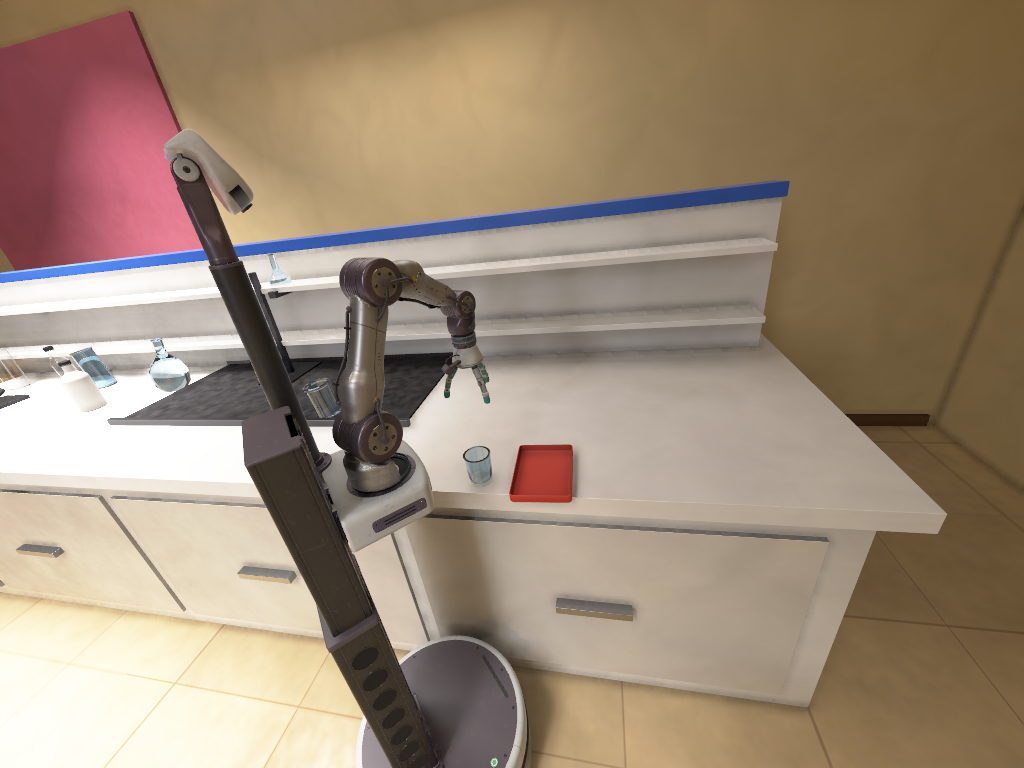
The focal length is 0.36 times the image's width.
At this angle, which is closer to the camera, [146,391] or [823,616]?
[823,616]

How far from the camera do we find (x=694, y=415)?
1284mm

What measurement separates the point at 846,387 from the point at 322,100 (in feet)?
12.07

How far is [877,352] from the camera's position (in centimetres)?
240.7

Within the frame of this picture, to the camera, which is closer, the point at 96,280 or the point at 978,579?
the point at 978,579

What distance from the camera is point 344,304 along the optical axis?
78.01 inches

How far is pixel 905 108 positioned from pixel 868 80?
0.23 metres

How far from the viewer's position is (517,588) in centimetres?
131.2

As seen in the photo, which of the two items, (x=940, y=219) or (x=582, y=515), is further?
(x=940, y=219)

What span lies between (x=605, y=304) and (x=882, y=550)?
1.68 meters

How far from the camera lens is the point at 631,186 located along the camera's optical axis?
225.8 cm

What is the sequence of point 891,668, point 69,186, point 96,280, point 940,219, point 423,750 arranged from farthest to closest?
point 69,186 → point 96,280 → point 940,219 → point 891,668 → point 423,750

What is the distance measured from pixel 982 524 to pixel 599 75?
9.380ft

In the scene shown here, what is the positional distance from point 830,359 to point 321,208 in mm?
3417

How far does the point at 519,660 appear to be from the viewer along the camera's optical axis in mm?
1530

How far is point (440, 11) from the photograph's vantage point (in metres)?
2.06

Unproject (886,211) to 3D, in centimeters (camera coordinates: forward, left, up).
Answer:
(208.8, -196.5, 90.5)

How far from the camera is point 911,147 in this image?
6.413 feet

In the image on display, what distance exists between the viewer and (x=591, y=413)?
4.491 feet

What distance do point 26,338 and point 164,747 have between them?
8.749 ft

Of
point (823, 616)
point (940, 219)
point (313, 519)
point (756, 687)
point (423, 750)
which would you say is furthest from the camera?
point (940, 219)

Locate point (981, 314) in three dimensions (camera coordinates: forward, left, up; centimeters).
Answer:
(220.2, -259.8, 38.5)

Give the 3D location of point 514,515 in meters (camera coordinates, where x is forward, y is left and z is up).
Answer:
(1.184, -0.007, -0.391)
